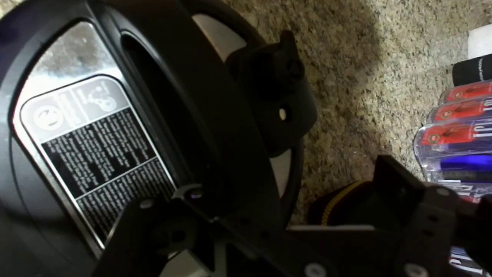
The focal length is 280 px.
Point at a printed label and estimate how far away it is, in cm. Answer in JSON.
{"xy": [82, 125], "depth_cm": 12.4}
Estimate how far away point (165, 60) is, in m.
0.110
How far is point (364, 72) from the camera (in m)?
0.370
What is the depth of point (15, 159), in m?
0.122
